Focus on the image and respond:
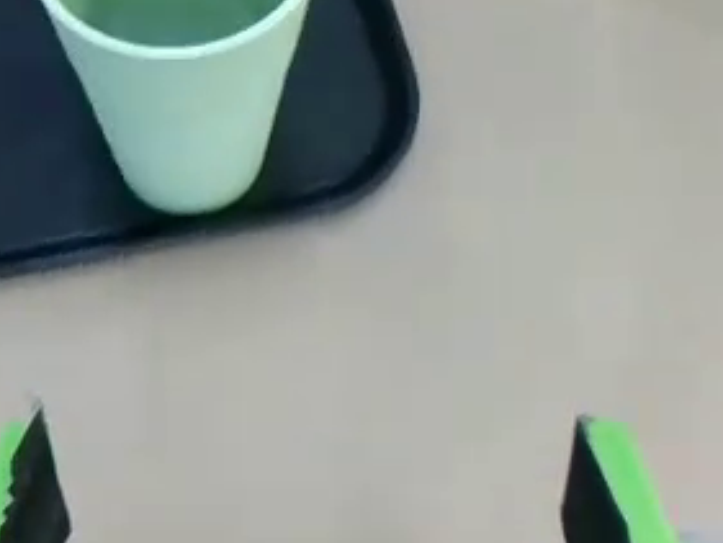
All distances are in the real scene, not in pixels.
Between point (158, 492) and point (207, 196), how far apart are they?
12.3 centimetres

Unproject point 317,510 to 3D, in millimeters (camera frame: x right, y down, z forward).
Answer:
(-17, 98, 373)

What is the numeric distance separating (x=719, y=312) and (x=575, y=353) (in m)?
0.078

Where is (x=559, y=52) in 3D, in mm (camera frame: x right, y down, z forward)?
(99, -107, 447)

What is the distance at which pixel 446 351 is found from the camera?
399 millimetres

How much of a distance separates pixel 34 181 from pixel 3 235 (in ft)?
0.092

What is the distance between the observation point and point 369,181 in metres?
0.400

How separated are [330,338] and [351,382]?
20 millimetres

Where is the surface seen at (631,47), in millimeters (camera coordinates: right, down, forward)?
(140, -112, 454)

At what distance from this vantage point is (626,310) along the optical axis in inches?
16.34

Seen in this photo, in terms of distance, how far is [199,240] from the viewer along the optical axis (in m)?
0.396

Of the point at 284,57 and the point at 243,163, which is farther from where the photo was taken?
the point at 243,163

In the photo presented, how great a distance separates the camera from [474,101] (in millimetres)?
433

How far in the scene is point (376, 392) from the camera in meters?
0.390

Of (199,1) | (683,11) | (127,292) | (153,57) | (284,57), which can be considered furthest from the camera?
(683,11)

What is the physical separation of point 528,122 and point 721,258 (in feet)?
0.378

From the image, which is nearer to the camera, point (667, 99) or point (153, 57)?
point (153, 57)

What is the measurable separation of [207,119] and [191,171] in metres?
0.052

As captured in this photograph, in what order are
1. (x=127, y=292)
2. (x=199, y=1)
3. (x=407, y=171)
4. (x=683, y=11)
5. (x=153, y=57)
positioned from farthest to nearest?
(x=683, y=11), (x=407, y=171), (x=127, y=292), (x=199, y=1), (x=153, y=57)

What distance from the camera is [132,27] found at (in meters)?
0.358

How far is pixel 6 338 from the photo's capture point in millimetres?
373

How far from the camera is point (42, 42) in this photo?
1.340 feet

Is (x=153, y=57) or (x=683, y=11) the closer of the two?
(x=153, y=57)
